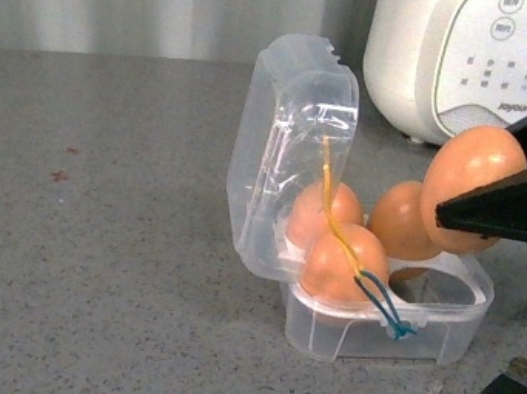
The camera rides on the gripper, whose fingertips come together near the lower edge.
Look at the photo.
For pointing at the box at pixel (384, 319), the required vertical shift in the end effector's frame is down.
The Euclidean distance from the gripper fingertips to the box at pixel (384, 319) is 20 cm.
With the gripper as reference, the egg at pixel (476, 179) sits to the right.
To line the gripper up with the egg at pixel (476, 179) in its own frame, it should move 11 cm to the right and 3 cm down.
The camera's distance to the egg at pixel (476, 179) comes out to 25 cm.
